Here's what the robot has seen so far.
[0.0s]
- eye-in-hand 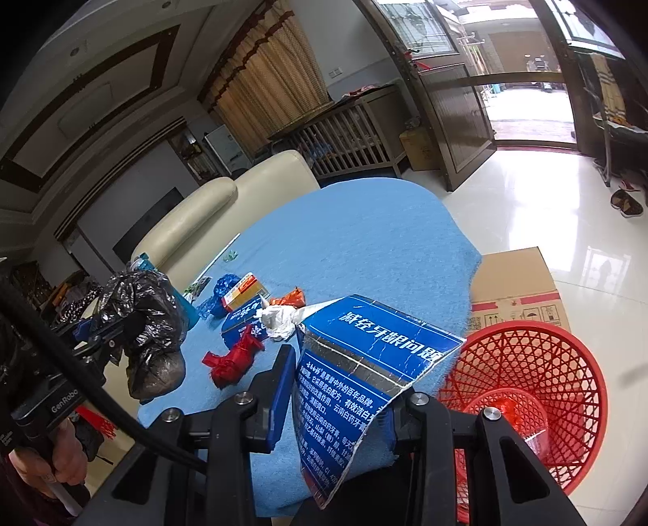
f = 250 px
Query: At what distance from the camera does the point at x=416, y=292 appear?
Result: 0.30 meters.
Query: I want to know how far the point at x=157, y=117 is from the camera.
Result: 3.02 meters.
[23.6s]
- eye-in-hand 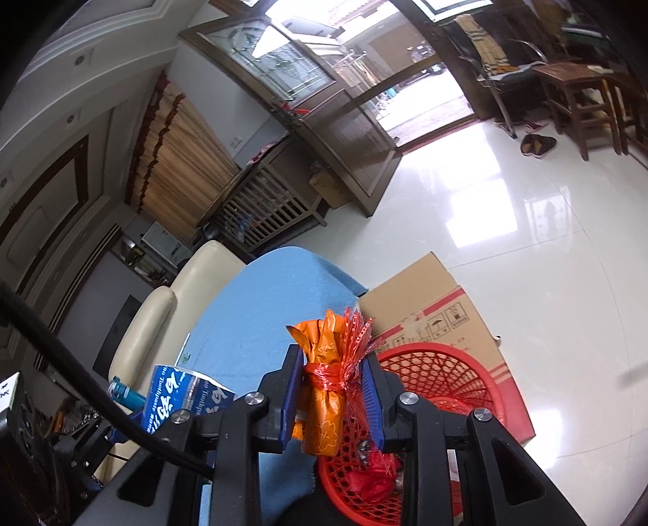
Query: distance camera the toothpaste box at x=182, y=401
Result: 0.14 meters.
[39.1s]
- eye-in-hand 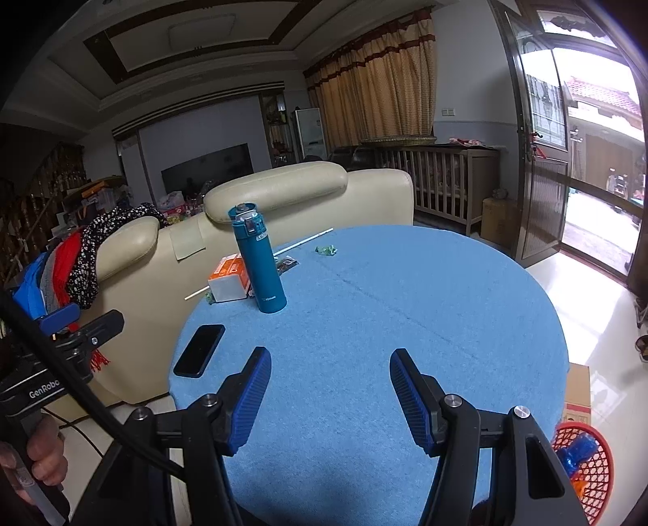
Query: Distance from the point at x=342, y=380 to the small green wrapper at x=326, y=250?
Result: 0.46 meters.
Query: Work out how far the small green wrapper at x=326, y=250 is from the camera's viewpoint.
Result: 0.74 meters.
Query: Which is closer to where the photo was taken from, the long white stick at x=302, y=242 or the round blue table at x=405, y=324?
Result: The round blue table.
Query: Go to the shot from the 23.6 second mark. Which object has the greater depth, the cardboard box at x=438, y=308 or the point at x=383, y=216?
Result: The point at x=383, y=216.
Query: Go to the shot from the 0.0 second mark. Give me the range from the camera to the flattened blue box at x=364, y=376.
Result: 0.08 meters.
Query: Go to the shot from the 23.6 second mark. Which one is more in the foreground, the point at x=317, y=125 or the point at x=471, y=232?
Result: The point at x=471, y=232.
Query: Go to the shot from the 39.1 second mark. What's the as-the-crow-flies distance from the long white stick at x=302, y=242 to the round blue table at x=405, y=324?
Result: 0.52 meters.
